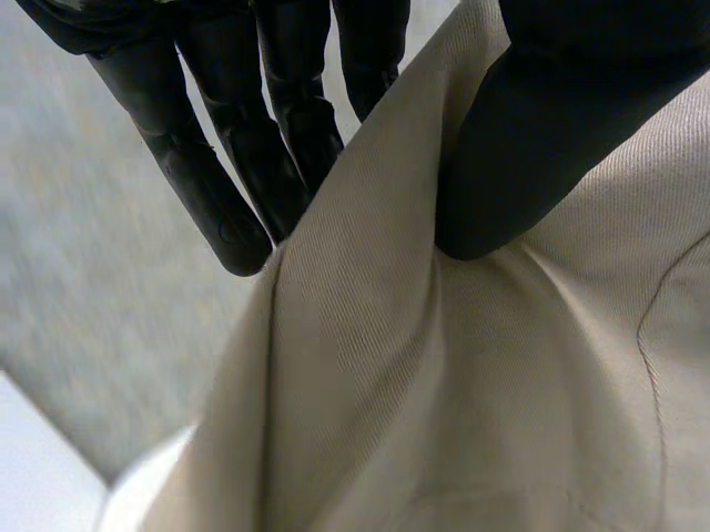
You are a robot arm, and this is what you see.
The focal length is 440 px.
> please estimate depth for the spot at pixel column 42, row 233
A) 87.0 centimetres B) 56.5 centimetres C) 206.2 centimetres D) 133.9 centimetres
B
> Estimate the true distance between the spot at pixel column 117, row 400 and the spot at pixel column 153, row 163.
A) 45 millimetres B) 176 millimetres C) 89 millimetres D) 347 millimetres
D
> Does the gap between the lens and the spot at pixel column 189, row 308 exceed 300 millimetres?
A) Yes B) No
A
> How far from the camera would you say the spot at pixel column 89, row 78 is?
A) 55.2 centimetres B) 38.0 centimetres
A
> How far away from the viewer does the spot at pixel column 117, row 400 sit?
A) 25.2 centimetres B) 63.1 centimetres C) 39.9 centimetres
B
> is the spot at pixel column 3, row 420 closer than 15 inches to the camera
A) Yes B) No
B
